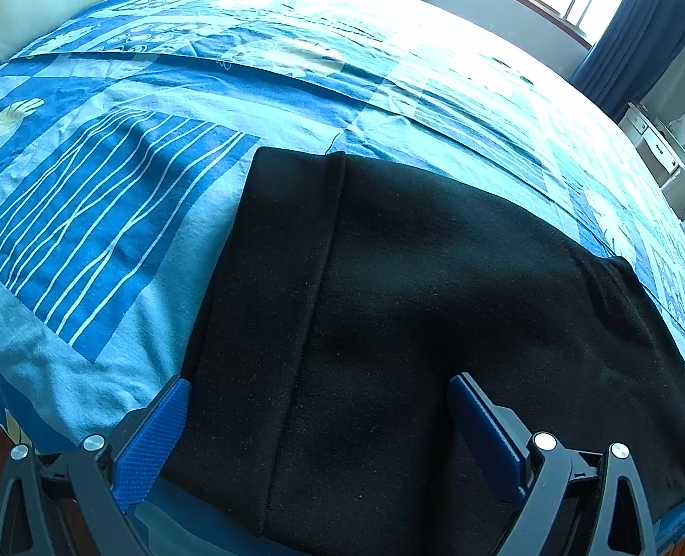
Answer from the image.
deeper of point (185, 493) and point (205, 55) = point (205, 55)
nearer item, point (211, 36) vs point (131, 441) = point (131, 441)
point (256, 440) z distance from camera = 0.080 m
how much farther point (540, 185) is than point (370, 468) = 0.159 m
